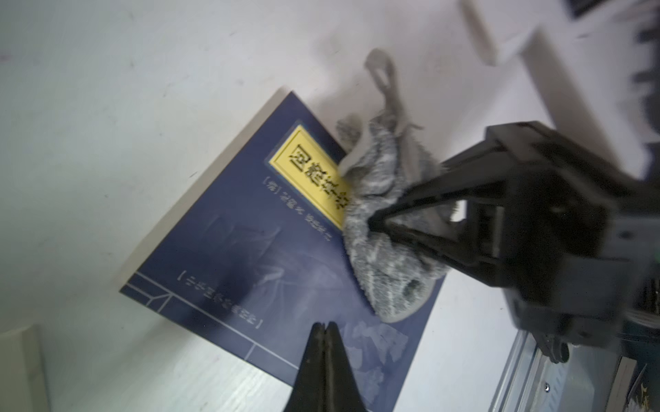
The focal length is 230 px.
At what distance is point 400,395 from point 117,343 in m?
0.194

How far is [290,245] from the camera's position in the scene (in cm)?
15.0

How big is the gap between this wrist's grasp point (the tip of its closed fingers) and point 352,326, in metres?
0.082

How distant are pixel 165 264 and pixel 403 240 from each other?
13.7cm

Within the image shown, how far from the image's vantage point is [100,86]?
110 millimetres

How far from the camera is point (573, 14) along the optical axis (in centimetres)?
8.3

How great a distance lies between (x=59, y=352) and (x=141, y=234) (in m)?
0.054

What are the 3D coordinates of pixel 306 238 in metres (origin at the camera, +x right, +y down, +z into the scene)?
(-0.014, 0.022, 0.155)

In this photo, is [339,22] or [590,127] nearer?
[590,127]

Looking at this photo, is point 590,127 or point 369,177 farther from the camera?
point 369,177

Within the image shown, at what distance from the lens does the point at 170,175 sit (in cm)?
12.2

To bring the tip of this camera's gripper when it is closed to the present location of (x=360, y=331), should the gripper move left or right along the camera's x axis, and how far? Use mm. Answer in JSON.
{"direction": "right", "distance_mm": 25}

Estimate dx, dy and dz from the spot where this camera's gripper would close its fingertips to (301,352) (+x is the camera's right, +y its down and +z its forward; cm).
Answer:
(-1.7, 4.0, 5.5)

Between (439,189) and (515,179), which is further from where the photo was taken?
(439,189)

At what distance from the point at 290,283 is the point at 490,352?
0.799 ft

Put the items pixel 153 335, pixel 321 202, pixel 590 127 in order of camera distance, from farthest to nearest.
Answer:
pixel 321 202 → pixel 153 335 → pixel 590 127

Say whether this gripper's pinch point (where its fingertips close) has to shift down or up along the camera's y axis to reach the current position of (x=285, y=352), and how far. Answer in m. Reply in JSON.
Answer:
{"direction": "down", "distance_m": 0.038}

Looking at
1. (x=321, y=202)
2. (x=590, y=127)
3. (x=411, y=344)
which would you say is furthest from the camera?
(x=411, y=344)

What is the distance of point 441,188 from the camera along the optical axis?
0.125m

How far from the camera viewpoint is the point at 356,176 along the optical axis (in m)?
0.154

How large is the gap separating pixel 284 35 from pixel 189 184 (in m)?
0.111

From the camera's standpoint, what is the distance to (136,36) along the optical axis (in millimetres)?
118

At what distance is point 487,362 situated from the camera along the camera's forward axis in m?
0.243

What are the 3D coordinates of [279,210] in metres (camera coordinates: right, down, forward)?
(-0.030, 0.004, 0.147)

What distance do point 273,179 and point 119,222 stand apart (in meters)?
0.078

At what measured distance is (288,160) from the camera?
151mm

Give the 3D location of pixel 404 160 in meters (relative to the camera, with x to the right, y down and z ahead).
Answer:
(0.046, -0.024, 0.138)
